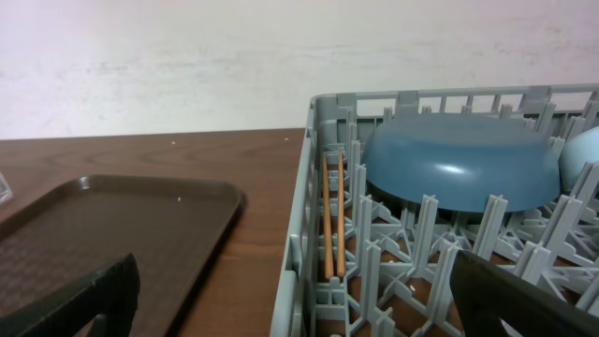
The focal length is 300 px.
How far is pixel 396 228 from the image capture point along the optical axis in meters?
0.327

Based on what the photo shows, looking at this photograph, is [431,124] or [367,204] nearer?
[367,204]

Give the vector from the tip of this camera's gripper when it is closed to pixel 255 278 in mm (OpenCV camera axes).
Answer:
(-42, 77, 209)

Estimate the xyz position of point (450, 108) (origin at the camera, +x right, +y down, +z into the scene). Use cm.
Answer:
(26.3, -10.1, 51.6)

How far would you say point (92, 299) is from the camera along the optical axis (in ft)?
0.244

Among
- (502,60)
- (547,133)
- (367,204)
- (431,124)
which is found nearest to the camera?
(367,204)

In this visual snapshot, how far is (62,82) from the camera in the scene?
1.999 ft

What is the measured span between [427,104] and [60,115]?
738mm

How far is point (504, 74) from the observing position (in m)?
0.544

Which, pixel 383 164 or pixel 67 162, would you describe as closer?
pixel 383 164

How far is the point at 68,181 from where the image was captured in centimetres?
49.9

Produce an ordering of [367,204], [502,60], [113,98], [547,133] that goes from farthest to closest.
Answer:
[113,98] > [502,60] > [547,133] > [367,204]

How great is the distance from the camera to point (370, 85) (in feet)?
1.873

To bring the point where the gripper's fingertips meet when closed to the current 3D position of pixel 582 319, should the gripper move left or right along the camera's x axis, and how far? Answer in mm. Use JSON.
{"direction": "right", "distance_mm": 52}

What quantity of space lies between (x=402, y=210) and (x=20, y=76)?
76.5cm

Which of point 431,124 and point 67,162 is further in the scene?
point 67,162

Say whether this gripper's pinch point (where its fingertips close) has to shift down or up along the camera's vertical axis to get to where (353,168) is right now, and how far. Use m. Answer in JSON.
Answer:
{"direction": "up", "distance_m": 0.033}

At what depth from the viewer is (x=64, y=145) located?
2.081 ft

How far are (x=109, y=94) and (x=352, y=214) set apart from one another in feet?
1.824

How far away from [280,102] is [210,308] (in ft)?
1.360

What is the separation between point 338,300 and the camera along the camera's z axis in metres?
0.259

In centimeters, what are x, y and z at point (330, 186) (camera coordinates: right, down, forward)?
(4.6, 2.6, 41.2)

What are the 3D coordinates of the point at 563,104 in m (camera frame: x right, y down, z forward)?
(0.428, -0.101, 0.482)

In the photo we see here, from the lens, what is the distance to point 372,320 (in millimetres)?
239

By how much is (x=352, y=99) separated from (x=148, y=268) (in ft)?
1.180

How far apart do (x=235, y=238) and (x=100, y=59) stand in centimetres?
47.8

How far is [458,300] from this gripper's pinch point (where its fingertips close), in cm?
4.7
